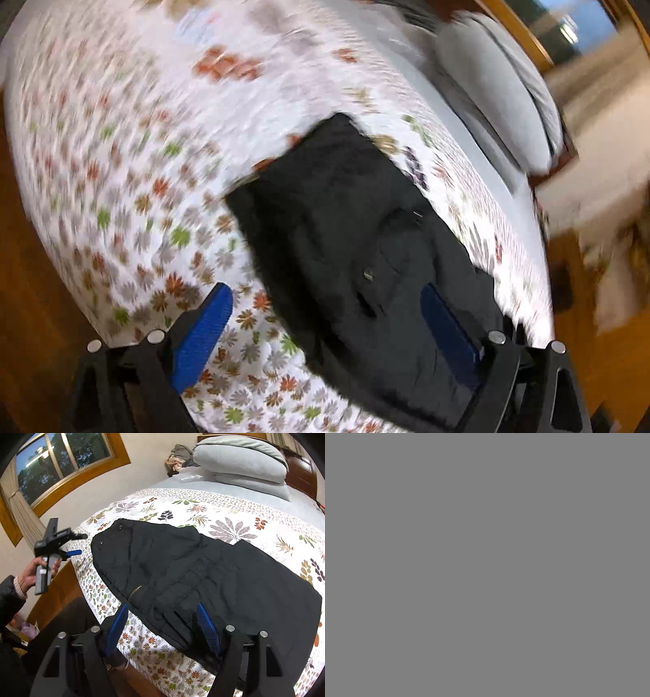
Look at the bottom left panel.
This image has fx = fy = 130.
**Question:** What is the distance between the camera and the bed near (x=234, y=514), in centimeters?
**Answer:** About 40 cm.

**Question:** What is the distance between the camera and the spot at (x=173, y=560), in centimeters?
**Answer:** About 25 cm.

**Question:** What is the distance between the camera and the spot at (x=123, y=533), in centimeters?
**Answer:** About 37 cm.

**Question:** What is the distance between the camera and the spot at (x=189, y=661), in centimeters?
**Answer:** About 16 cm.

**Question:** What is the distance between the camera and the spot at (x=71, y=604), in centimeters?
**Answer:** About 29 cm.

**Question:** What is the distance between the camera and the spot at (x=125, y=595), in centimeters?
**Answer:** About 25 cm.

